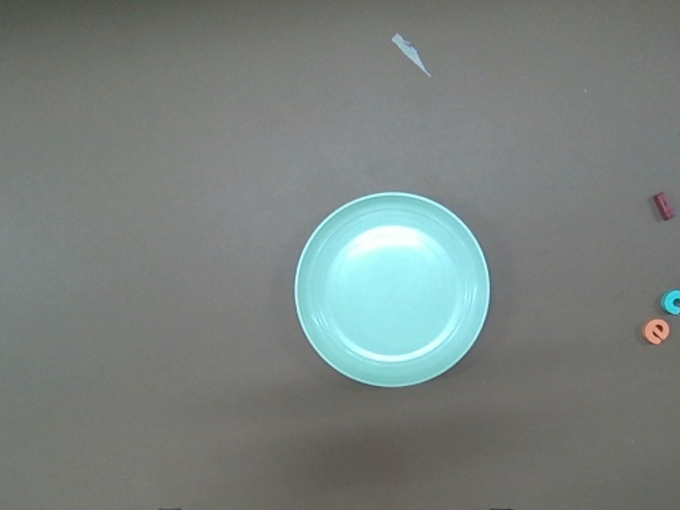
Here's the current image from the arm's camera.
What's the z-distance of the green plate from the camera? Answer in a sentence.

It's 53.9 centimeters away.

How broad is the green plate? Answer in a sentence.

That'd be about 19.5 centimeters.

